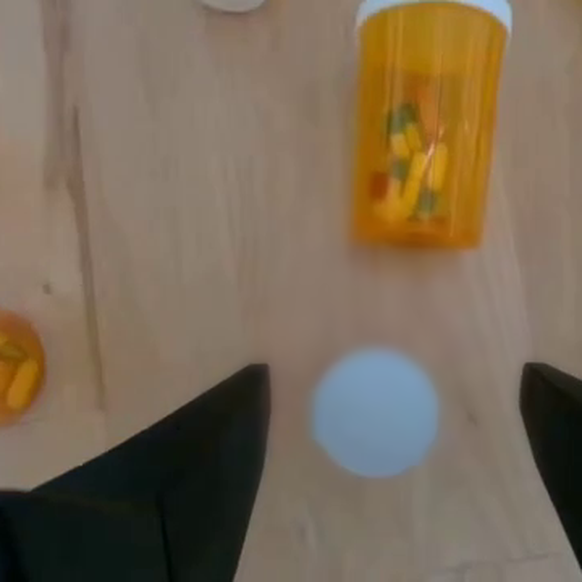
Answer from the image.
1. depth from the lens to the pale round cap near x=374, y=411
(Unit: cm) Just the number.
11
